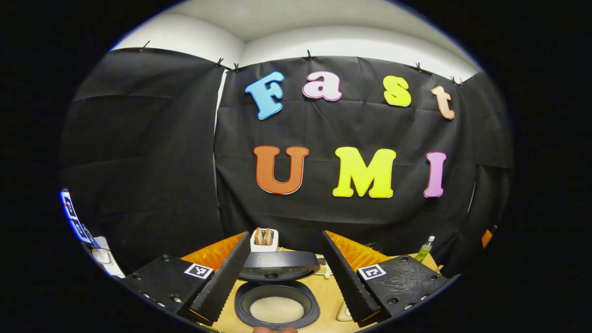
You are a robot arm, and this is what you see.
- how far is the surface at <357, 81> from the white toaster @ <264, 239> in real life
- roughly 1015 mm
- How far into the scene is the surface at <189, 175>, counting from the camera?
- Estimated at 712 mm.
